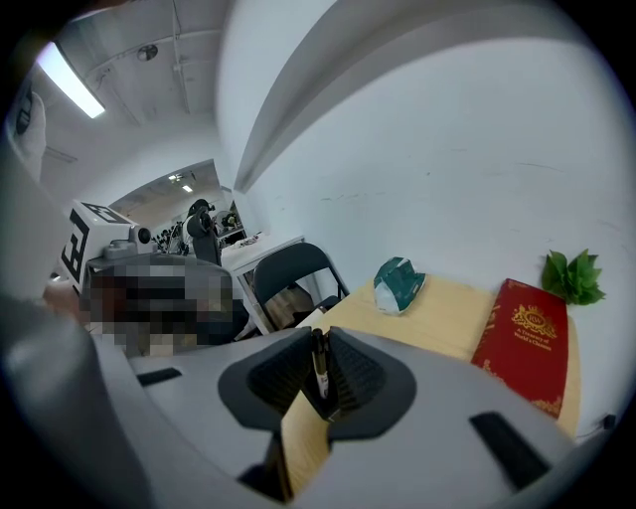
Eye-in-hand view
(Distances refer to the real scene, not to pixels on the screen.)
Query: What's the spatial distance between the spot at (300, 309) and the spot at (390, 215)?
Result: 4.4 ft
Query: How much is the distance from the spot at (372, 190) to the spot at (253, 217)?
Result: 8.0 ft
Query: If I'm looking through this camera, how far away is the spot at (235, 162)?
Result: 4.5 ft
Query: Under 10 ft from the camera, the spot at (300, 309)?
Result: Yes
Query: Check which of the spot at (253, 217) and the spot at (372, 190) is farther from the camera.
Result: The spot at (253, 217)
Query: For the spot at (318, 280) and the spot at (390, 215), whose distance to the camera is larger?
Result: The spot at (318, 280)
Query: Can you tell how far the spot at (319, 339) is from the camera?
Result: 0.3 ft
Query: how far away is the spot at (318, 280) from the spot at (235, 162)
Result: 5.1 ft
